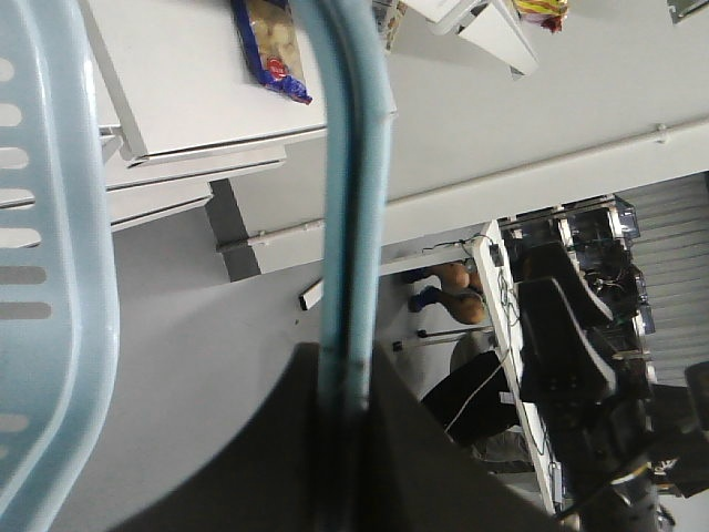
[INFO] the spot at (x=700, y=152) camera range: 1.142 m
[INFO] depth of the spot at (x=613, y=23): 1.114 m
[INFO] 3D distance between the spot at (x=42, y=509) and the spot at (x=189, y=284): 1.297 m
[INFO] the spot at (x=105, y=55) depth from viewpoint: 0.470 m
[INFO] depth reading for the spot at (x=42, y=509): 0.203 m
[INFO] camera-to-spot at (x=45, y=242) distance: 0.232 m
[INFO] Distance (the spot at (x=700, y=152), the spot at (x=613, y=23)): 0.323 m
